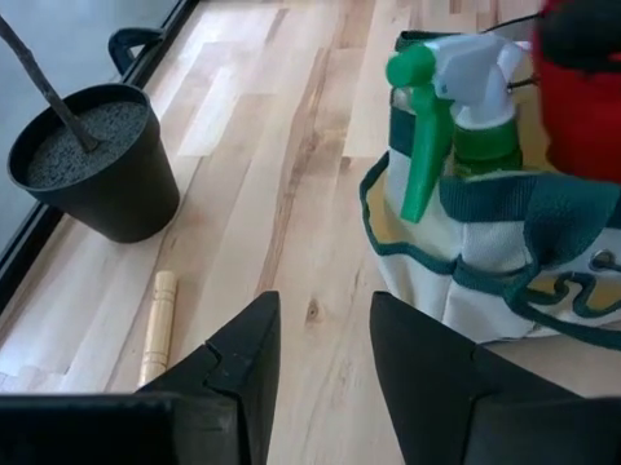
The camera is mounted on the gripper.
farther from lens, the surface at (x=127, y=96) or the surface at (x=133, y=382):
surface at (x=127, y=96)
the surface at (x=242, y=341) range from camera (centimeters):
7.5
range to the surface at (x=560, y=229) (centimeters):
16.4
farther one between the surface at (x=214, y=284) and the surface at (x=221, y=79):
surface at (x=221, y=79)
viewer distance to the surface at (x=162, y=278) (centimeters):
32.8
